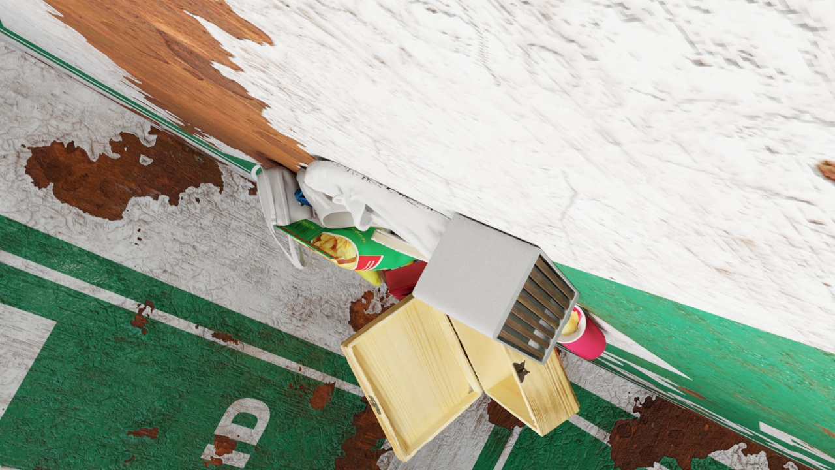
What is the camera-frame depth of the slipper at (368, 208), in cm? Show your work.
Edge pixels: (304, 173), (439, 241)
True size parallel to the image plane ~ 21.7 cm
Size in the image = sqrt((439 - 304)**2 + (241 - 173)**2) = 151 px
Focal length ~ 600 px
Distance from the camera = focal length * true size / size in the image = 600 * 21.7 / 151 = 86.2 cm
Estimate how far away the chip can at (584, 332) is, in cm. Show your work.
Edge pixels: (565, 324), (605, 347)
True size parallel to the image plane ~ 8.5 cm
Size in the image = sqrt((605 - 565)**2 + (347 - 324)**2) = 46 px
Distance from the camera = focal length * true size / size in the image = 600 * 8.5 / 46 = 110.9 cm
